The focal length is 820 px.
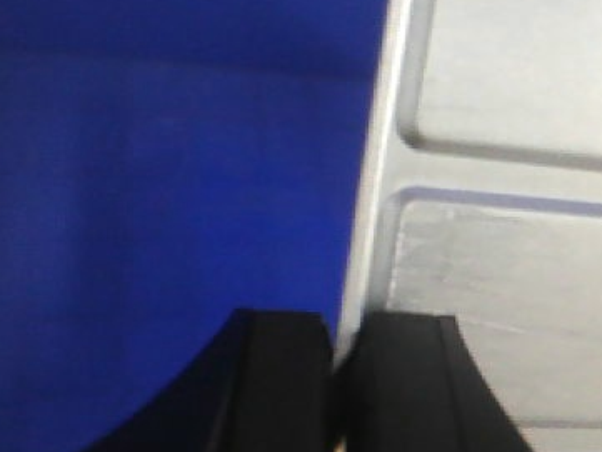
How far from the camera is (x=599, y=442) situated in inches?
6.29

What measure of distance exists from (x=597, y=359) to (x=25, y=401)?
209 mm

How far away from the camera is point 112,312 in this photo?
0.317m

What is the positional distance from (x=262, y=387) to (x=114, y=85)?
28.8 cm

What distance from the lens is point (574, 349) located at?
0.153 meters

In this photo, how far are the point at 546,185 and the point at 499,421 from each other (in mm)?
60

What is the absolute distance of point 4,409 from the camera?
0.957 ft

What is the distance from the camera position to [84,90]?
357 mm

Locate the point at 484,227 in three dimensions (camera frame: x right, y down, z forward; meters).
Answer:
(0.031, 0.000, 0.139)

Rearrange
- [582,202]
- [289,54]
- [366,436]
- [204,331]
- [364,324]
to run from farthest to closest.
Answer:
1. [289,54]
2. [204,331]
3. [582,202]
4. [364,324]
5. [366,436]

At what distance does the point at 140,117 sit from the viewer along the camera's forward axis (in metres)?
0.360

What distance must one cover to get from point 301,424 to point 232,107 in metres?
0.296

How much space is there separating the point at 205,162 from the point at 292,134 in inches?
1.79

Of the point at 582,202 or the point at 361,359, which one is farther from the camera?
the point at 582,202

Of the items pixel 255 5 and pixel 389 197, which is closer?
pixel 389 197

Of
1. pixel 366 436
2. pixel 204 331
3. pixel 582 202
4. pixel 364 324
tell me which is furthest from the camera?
pixel 204 331

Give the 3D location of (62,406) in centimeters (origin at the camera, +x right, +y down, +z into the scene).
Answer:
(-8.3, 6.3, 29.6)

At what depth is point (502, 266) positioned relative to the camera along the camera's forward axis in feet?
0.466

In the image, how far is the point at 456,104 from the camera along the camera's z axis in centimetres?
13.2

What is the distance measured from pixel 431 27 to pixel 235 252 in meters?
0.226

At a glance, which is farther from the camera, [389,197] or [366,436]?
[389,197]

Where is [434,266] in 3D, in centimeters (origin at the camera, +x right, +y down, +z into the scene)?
(2.2, 0.7, 13.6)

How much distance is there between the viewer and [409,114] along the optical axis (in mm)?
130
